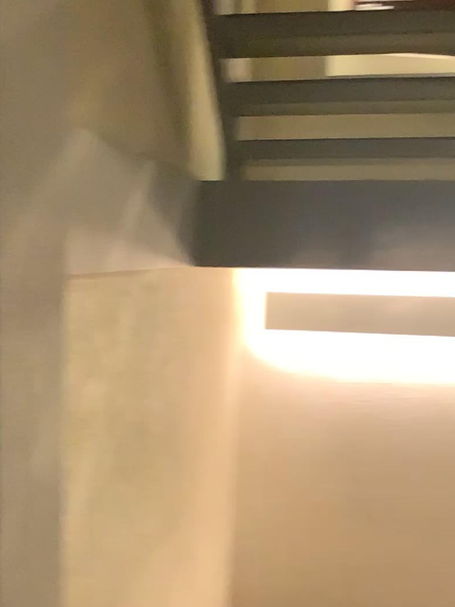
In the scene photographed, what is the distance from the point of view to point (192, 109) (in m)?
3.42

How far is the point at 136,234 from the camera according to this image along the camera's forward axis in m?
2.66

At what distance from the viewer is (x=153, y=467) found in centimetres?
315

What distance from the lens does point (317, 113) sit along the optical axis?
11.8ft

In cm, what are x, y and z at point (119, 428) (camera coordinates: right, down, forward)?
(-33, 38, 275)

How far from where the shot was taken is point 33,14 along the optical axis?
1823mm

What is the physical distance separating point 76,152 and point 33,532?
2.81ft

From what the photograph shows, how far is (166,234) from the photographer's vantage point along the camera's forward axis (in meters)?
3.05

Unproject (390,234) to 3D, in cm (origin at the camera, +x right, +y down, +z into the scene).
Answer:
(66, -27, 382)

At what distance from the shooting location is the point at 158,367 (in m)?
3.25

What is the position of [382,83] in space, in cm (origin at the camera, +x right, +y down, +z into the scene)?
(55, -78, 343)

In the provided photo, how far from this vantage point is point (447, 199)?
3776mm

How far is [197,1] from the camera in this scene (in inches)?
121
